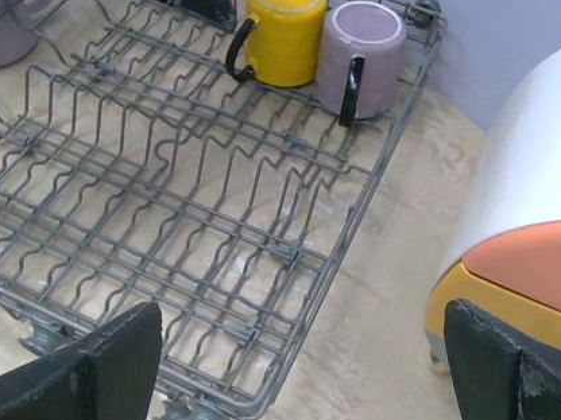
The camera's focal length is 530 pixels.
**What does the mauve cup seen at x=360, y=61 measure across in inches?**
3.3 inches or so.

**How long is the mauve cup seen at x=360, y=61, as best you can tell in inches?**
around 5.0 inches

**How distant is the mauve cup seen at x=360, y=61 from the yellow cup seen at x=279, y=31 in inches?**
Best guess: 3.6 inches.

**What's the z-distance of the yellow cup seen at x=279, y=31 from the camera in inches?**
The yellow cup seen at x=279, y=31 sits about 20.7 inches away.

